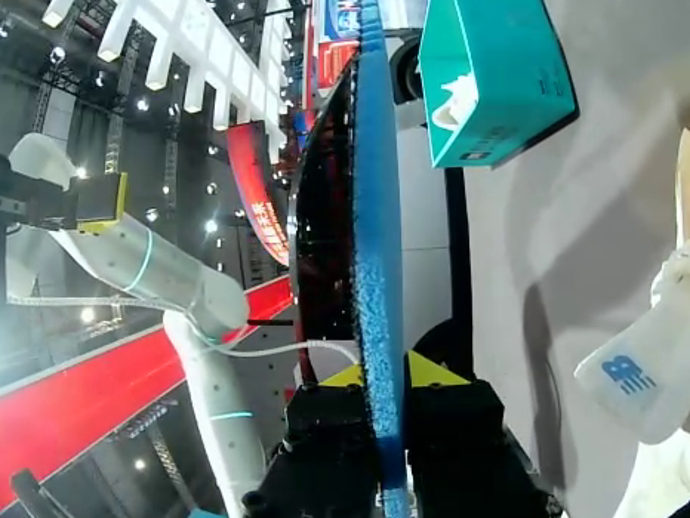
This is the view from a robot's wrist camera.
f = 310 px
<question>Which is the more faraway one, the spot at 551,481 or the spot at 477,14? Format: JSON</question>
<answer>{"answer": "spot at 551,481"}</answer>
<question>Work out how far the spot at 479,267 is from the camera's viewpoint. Use cm. Format: JSON</question>
<answer>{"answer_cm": 82.6}</answer>
<question>Determine whether the spot at 191,151 is positioned farther from the camera than the spot at 659,304. Format: JSON</question>
<answer>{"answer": true}</answer>
